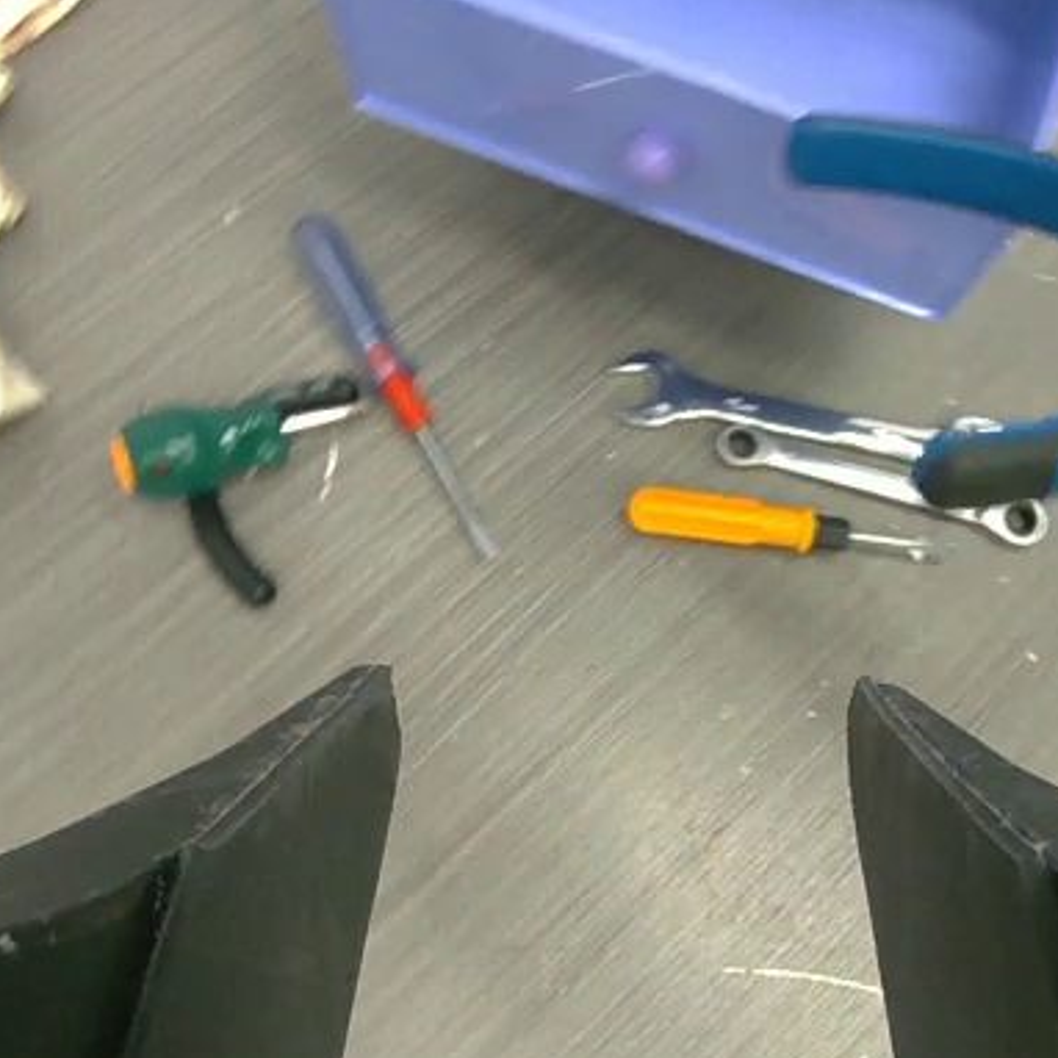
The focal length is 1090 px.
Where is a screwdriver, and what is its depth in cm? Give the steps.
Pixel: (342, 286)
Edge pixels: (305, 216), (486, 558)
Size in pixels = sqrt((486 - 305)^2 + (558 - 216)^2) = 387 px
Real size ≈ 16.1 cm
Depth = focal length * real size / size in pixels = 1090 * 16.1 / 387 = 45.3 cm
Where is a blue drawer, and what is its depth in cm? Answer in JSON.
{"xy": [624, 51], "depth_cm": 31.1}
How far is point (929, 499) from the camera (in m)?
0.199
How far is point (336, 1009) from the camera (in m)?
0.121
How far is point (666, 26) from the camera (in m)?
0.398
